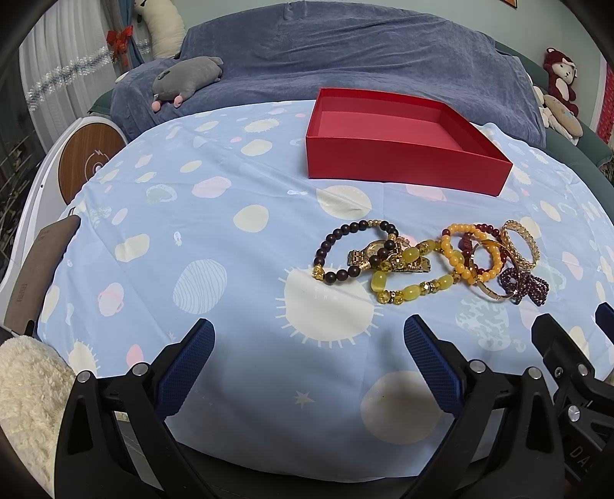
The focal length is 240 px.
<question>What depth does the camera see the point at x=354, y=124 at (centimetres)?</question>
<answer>34.1</answer>
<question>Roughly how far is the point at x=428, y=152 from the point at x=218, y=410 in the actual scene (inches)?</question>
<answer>10.7</answer>
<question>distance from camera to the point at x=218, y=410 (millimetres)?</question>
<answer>108</answer>
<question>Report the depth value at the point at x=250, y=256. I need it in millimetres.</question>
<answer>181</answer>
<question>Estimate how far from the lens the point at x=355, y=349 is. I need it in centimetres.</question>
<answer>13.1</answer>
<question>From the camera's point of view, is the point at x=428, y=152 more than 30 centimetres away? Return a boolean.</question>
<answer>False</answer>
